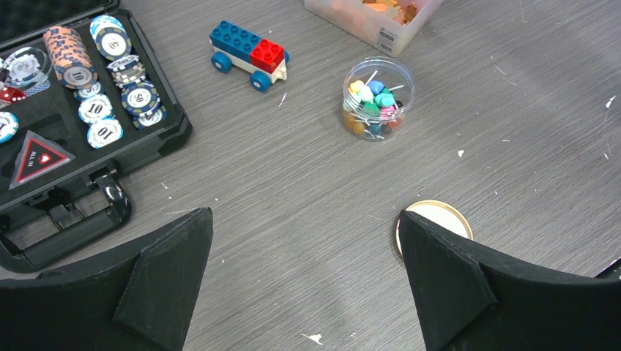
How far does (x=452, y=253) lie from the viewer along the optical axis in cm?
9.3

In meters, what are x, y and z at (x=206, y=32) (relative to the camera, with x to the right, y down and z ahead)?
(-0.155, -0.217, 0.468)

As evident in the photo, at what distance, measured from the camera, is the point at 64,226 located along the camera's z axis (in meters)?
0.348

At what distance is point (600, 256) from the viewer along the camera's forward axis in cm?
35.4

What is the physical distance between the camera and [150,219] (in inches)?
14.39

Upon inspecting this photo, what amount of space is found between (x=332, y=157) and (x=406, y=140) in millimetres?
99

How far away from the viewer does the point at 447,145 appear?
40.3cm

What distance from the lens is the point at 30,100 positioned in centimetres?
36.0

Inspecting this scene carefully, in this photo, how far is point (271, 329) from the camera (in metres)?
0.325

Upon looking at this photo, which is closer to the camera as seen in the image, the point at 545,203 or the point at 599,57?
the point at 545,203

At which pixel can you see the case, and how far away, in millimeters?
(174, 133), 365 millimeters

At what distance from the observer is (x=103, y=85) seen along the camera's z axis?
37.4cm

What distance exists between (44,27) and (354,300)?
0.509 metres

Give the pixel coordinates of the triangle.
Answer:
[38, 157]

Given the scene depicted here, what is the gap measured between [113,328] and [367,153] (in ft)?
1.153

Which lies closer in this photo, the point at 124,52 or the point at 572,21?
the point at 124,52

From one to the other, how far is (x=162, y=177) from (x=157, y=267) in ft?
1.048

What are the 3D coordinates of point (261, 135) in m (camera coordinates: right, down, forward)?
(-0.062, -0.054, 0.406)
